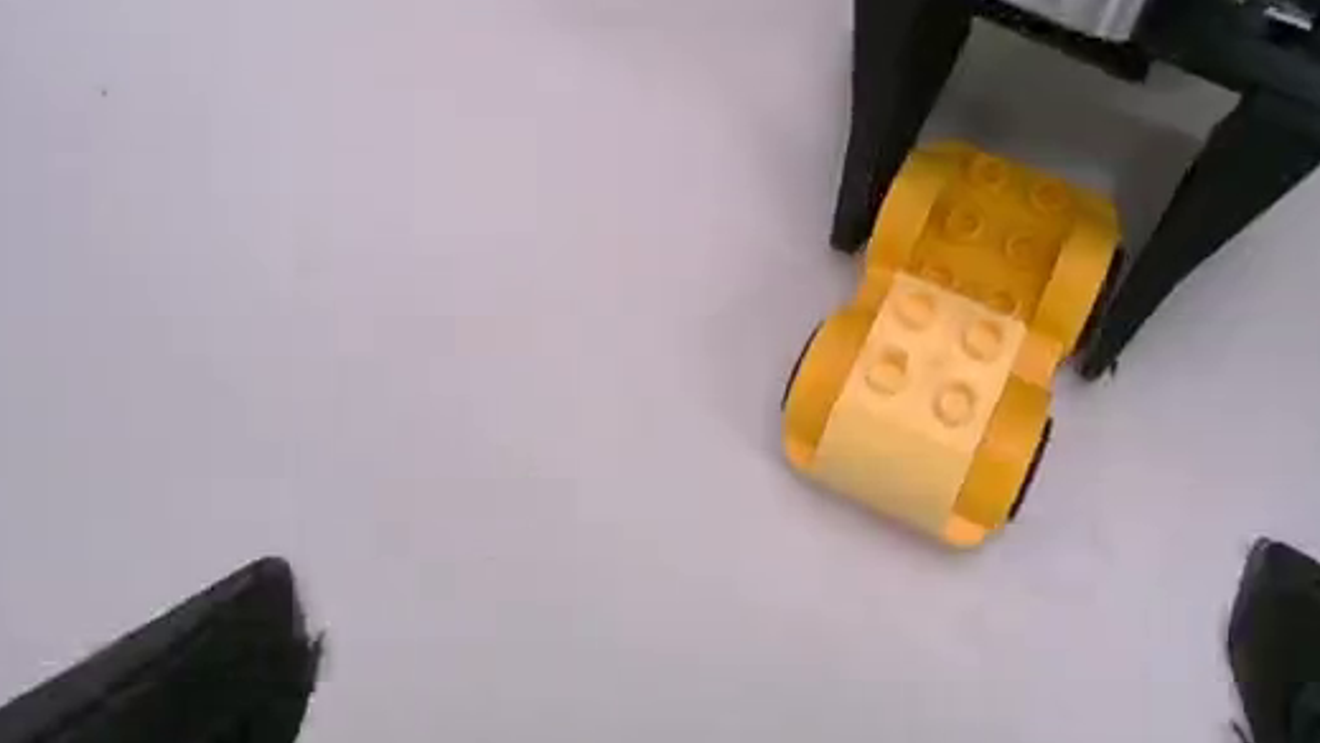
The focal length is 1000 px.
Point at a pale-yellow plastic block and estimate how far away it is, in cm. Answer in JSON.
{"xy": [919, 400], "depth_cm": 21.4}
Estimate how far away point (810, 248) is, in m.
0.274
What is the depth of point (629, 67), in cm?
30.4
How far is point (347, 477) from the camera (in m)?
0.258
